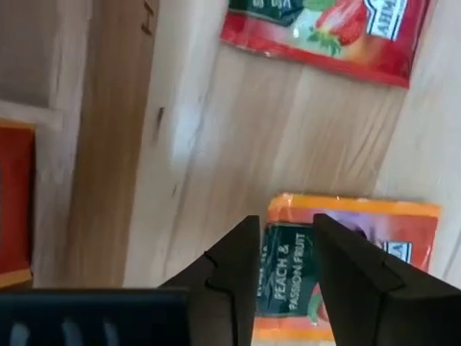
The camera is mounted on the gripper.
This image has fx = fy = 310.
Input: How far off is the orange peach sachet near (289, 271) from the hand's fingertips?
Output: 3.1 centimeters
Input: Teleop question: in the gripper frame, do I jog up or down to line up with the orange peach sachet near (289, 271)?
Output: down
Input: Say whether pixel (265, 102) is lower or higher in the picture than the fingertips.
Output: higher
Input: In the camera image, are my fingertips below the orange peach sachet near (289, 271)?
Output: no
